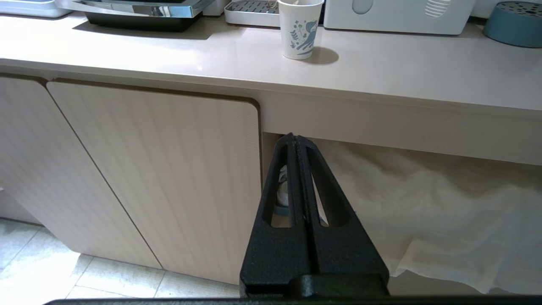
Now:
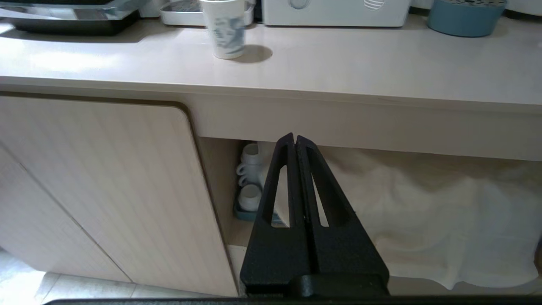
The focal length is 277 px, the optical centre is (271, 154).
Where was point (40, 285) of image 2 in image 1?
[75, 266]
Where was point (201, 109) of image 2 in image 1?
[271, 106]
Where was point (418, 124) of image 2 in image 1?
[483, 130]
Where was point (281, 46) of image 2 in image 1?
[343, 49]
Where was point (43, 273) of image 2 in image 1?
[78, 254]
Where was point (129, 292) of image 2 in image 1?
[159, 278]
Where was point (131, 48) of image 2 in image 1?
[199, 44]
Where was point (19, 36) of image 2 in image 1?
[92, 29]
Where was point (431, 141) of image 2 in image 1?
[491, 147]
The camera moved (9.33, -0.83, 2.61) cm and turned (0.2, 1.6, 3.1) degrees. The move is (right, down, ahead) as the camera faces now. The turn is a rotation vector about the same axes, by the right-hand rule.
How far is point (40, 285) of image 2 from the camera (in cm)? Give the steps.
Match in image 1: (75, 266)
Lens distortion: small
With the camera's turn undone = (75, 266) rotated by (-0.2, -1.6, -3.1) degrees = (69, 280)
Disparity in x = 69 - 40 = 29 px
Pixels from centre = 69 - 271 = -202 px
Depth = (focal length * move right - pixels from centre * move ahead) / disparity = (277 * 9.33 - (-202) * 2.61) / 29 = (2584.41 - (-527.22)) / 29 = 3111.63 / 29 = 107.3 cm
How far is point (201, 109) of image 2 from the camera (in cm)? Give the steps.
Match in image 1: (271, 106)
Lens distortion: small
With the camera's turn undone = (271, 106) rotated by (-0.2, -1.6, -3.1) degrees = (261, 107)
Disparity in x = 261 - 201 = 60 px
Pixels from centre = 261 - 271 = -10 px
Depth = (focal length * move right - pixels from centre * move ahead) / disparity = (277 * 9.33 - (-10) * 2.61) / 60 = (2584.41 - (-26.1)) / 60 = 2610.51 / 60 = 43.5 cm
